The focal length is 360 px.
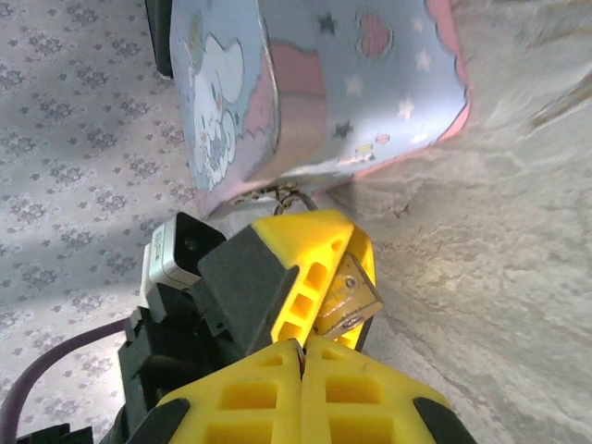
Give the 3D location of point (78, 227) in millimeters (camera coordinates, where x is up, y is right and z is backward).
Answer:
(-8, -393, -643)

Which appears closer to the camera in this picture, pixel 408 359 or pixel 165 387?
pixel 165 387

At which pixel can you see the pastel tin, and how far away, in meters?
(351, 83), 0.104 meters

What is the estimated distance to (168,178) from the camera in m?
0.708

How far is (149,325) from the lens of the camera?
0.140 metres

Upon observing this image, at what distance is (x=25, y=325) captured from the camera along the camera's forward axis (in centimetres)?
60.7

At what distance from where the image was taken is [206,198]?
0.209 m

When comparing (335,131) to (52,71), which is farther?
(52,71)

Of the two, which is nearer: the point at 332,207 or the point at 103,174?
the point at 332,207

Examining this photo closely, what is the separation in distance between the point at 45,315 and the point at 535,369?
0.725 metres

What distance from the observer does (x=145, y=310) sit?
0.507 ft

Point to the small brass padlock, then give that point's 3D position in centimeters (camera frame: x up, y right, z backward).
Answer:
(348, 296), at (-2.9, 2.0, -14.1)

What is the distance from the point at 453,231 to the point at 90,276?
673mm

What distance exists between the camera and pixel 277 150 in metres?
0.103

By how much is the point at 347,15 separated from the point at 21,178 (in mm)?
705

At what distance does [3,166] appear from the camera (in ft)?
1.981

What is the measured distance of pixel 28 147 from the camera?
0.619m

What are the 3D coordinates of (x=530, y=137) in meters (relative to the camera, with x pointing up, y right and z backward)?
(0.026, 0.071, -0.108)
